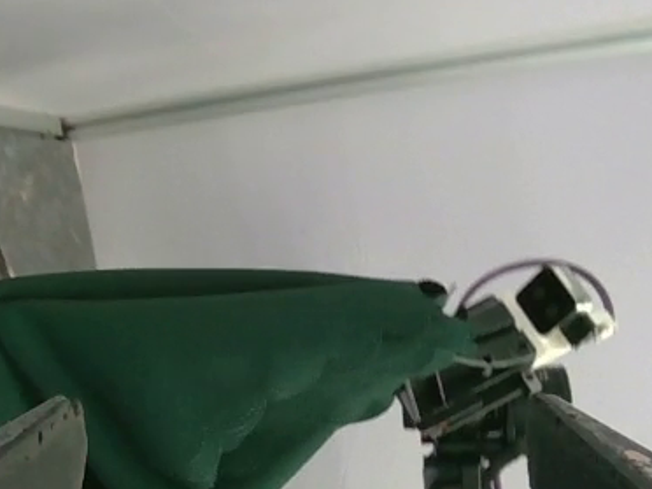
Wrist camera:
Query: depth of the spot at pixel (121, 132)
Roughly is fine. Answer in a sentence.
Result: The distance between the lens and the spot at pixel (121, 132) is 96 centimeters.
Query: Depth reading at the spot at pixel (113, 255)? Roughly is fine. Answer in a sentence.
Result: The range from the camera to the spot at pixel (113, 255) is 97 centimeters.
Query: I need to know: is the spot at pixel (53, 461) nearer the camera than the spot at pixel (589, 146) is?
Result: Yep
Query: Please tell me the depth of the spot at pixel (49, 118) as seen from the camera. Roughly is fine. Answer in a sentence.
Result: Measured from the camera, the spot at pixel (49, 118) is 89 centimeters away.
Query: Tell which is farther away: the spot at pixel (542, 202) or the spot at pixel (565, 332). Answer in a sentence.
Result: From the camera's viewpoint, the farther of the spot at pixel (542, 202) and the spot at pixel (565, 332) is the spot at pixel (542, 202).
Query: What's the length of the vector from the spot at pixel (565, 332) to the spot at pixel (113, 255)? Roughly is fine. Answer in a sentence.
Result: The real-world distance between the spot at pixel (565, 332) and the spot at pixel (113, 255) is approximately 61 centimeters.
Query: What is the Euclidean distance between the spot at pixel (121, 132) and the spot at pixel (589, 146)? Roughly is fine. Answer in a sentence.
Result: The straight-line distance between the spot at pixel (121, 132) and the spot at pixel (589, 146) is 57 centimeters.
